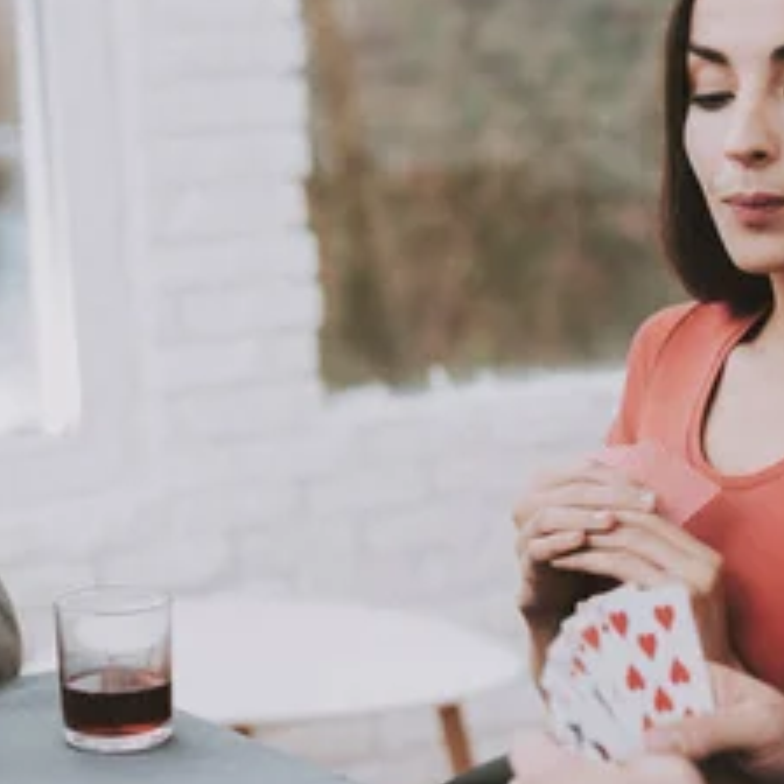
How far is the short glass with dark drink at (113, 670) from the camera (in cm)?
172.1
